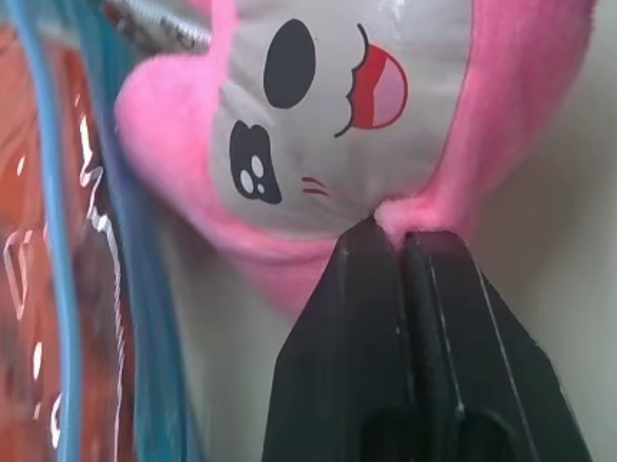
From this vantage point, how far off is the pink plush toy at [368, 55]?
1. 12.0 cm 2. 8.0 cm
2
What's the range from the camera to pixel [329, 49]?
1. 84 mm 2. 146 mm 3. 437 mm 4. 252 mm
1
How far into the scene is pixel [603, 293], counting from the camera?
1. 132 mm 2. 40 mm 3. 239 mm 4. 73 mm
1
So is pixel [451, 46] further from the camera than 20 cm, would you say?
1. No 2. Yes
1
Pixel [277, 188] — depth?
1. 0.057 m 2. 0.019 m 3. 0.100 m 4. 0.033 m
3
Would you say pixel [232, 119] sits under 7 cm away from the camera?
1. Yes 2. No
2
